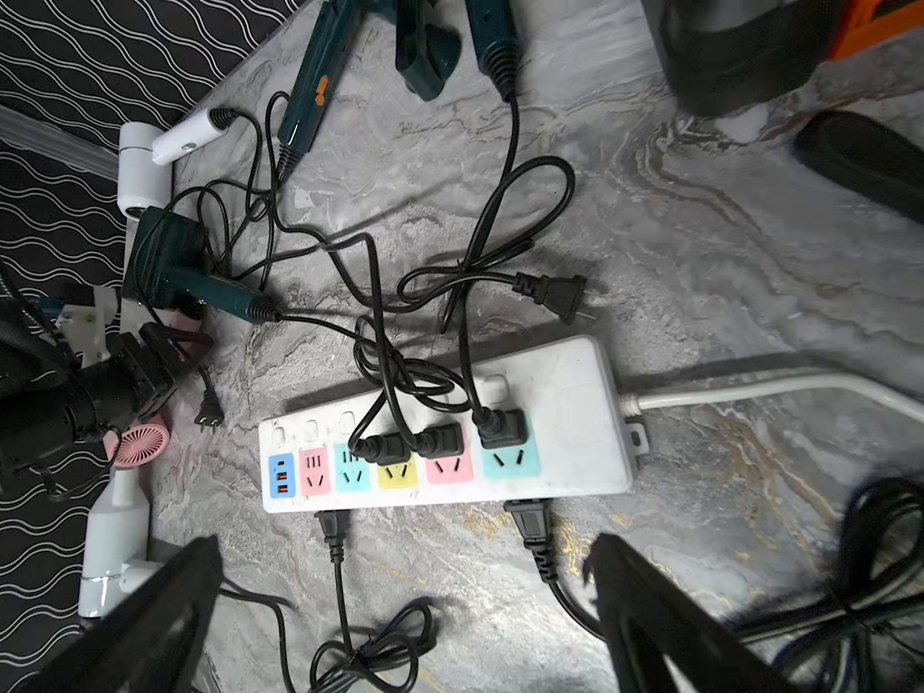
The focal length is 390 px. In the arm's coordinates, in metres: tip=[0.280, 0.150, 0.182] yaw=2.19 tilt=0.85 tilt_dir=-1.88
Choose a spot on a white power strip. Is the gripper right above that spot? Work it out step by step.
White power strip: pixel (574, 458)
Spot straight below the gripper: (557, 482)
Gap right in the picture ≈ 0.009 m
Gap up in the picture ≈ 0.013 m
Picture right, in the arm's axes = (cos(yaw), sin(yaw)) = (cos(2.19), sin(2.19)) = (-0.580, 0.814)
Picture up, in the arm's axes = (-sin(yaw), cos(yaw)) = (-0.814, -0.580)
Move = gap right × picture right + gap up × picture up = 0.009 × (-0.580, 0.814) + 0.013 × (-0.814, -0.580) = (-0.016, 0.000) m
Target = tip + move = (0.280, 0.150) + (-0.016, 0.000) = (0.264, 0.150) m
Length of the move = √((-0.016)² + 0.000²) = 0.016 m
Lined up (within 0.02 m)? 0.016 < 0.02, so yes
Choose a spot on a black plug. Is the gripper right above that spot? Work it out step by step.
Black plug: pixel (331, 518)
Spot straight below the gripper: (557, 482)
Gap right in the picture ≈ -0.182 m
Gap up in the picture ≈ -0.043 m
Picture right, in the arm's axes = (cos(yaw), sin(yaw)) = (cos(2.19), sin(2.19)) = (-0.580, 0.814)
Picture up, in the arm's axes = (-sin(yaw), cos(yaw)) = (-0.814, -0.580)
Move = gap right × picture right + gap up × picture up = -0.182 × (-0.580, 0.814) + (-0.043) × (-0.814, -0.580) = (0.141, -0.123) m
Target = tip + move = (0.280, 0.150) + (0.141, -0.123) = (0.421, 0.027) m
Length of the move = √(0.141² + (-0.123)²) = 0.187 m
Lined up (within 0.02 m)? 0.187 ≥ 0.02, so no
